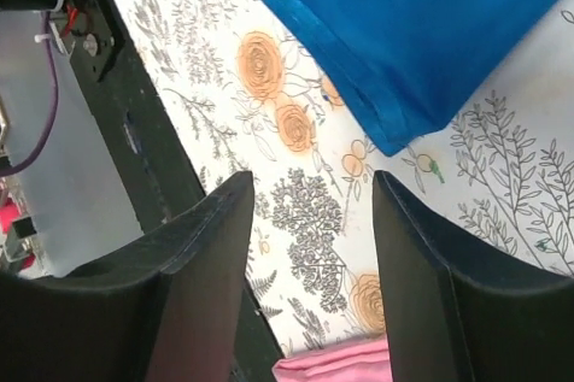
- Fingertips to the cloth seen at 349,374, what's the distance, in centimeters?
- 14.6 cm
